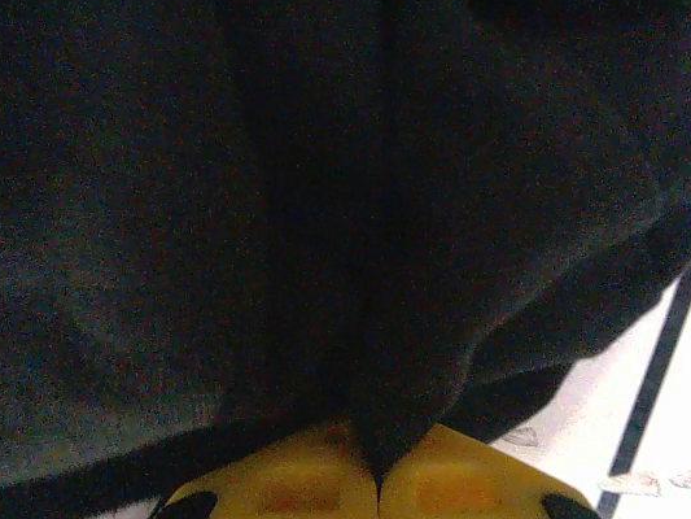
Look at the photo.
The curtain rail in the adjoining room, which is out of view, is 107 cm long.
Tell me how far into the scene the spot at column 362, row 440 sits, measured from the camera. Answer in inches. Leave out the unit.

3.1

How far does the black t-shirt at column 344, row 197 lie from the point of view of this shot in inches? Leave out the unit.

3.1

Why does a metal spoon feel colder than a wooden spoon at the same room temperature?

Metal conducts heat away from the hand more quickly than wood does.

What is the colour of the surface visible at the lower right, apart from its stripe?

White

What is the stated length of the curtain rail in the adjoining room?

107 cm

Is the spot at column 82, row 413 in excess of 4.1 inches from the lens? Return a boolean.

False

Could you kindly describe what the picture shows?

The picture shows a large piece of dark, folded cloth filling most of the view, with yellow gripper fingers at the bottom edge and a white surface bearing a dark stripe at the right.

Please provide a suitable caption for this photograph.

Dark fabric hangs close to the camera above a pair of yellow gripper fingers.

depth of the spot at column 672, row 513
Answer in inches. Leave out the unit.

3.9

